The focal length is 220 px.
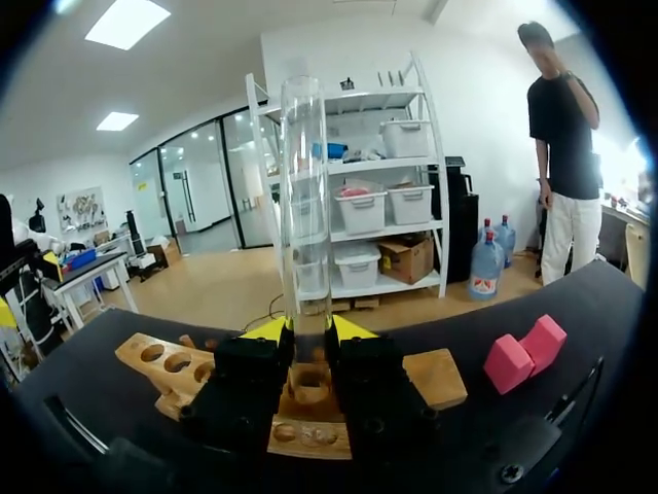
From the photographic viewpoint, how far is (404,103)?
1310 mm

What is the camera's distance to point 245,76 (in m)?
2.311

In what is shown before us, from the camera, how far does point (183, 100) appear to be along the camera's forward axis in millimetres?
2540

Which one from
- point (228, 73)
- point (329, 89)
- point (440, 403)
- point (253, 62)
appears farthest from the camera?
point (228, 73)

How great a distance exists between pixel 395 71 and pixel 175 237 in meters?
4.366

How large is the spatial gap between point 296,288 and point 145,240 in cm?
493.2

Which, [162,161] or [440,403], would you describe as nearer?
[440,403]

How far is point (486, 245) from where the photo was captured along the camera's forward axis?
1.146 meters

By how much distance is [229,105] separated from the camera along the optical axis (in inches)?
109.37

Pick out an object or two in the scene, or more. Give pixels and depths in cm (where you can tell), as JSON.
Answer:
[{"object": "clear glass test tube", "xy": [305, 206]}, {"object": "rack", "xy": [171, 372], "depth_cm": 9.8}]

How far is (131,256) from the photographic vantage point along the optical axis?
281.6cm

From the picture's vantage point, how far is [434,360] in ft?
0.284

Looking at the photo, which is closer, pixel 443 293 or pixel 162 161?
pixel 443 293

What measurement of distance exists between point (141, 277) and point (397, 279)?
3.648m

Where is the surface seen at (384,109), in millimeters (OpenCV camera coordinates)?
(559, -1066, 1492)

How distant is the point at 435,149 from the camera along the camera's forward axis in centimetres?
114.5

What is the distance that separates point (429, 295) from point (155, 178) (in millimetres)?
4816

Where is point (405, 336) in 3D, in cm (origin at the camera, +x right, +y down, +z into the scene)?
(10.1, 10.9, 21.3)
